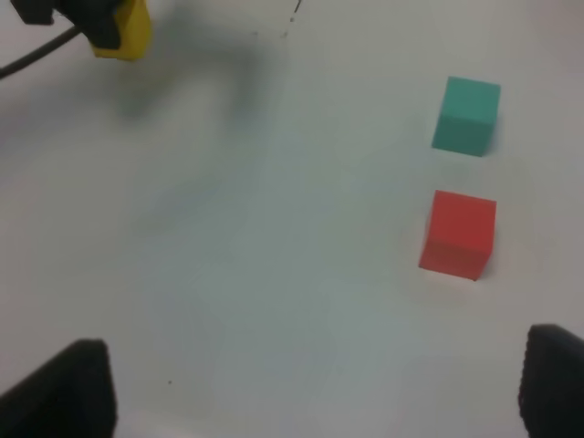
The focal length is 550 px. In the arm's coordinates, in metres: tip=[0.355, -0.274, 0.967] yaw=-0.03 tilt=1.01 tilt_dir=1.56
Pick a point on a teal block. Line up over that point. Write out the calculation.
Teal block: pixel (465, 115)
Where the gripper would land: below the image
Offset right in the image ≈ 0.119 m
Offset up in the image ≈ 0.255 m
Image right, in the arm's axes = (cos(yaw), sin(yaw)) = (cos(-0.03), sin(-0.03)) = (1.000, -0.030)
Image up, in the arm's axes = (-sin(yaw), cos(yaw)) = (0.030, 1.000)
Move = offset right × image right + offset up × image up = 0.119 × (1.000, -0.030) + 0.255 × (0.030, 1.000) = (0.127, 0.251) m
Target = tip + move = (0.355, -0.274) + (0.127, 0.251) = (0.482, -0.023) m
Length of the move = √(0.127² + 0.251²) = 0.281 m
Lined up before moving (within 0.02 m)? 0.281 ≥ 0.02, so no
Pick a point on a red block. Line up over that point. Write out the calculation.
Red block: pixel (458, 234)
Where the gripper would land: below the image
Offset right in the image ≈ 0.097 m
Offset up in the image ≈ 0.151 m
Image right, in the arm's axes = (cos(yaw), sin(yaw)) = (cos(-0.03), sin(-0.03)) = (1.000, -0.030)
Image up, in the arm's axes = (-sin(yaw), cos(yaw)) = (0.030, 1.000)
Move = offset right × image right + offset up × image up = 0.097 × (1.000, -0.030) + 0.151 × (0.030, 1.000) = (0.102, 0.148) m
Target = tip + move = (0.355, -0.274) + (0.102, 0.148) = (0.457, -0.126) m
Length of the move = √(0.102² + 0.148²) = 0.180 m
Lined up before moving (within 0.02 m)? 0.180 ≥ 0.02, so no
